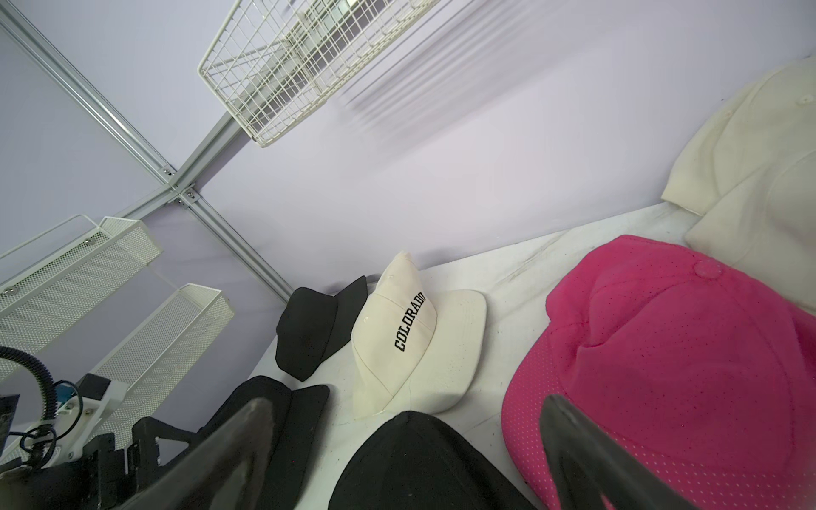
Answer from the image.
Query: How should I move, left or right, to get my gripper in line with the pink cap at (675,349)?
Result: right
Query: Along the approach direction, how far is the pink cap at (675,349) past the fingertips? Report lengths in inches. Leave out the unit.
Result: 3.3
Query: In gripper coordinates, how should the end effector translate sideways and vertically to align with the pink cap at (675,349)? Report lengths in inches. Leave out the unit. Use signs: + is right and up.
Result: [7.3, -2.2]
